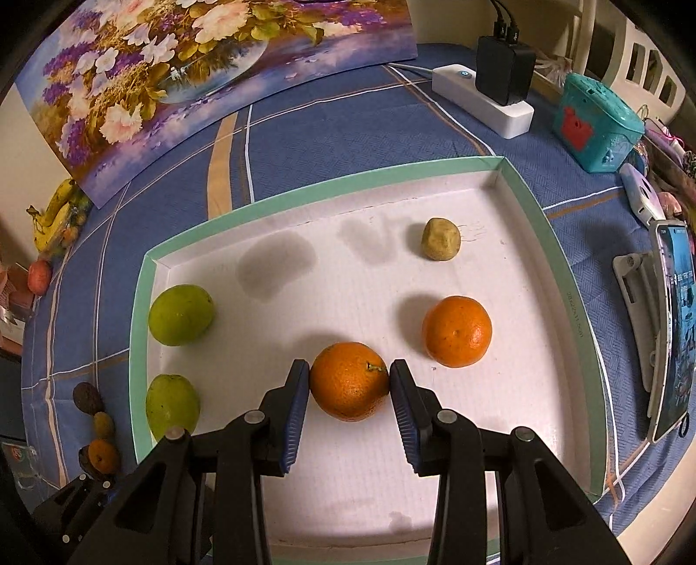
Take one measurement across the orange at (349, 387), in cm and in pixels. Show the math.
Physical size ≈ 3.7 cm
Edges: (349, 341), (349, 421)
Size in the image = 421 - 341 = 80 px
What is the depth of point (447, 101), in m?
0.212
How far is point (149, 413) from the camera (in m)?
0.121
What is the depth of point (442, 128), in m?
0.194
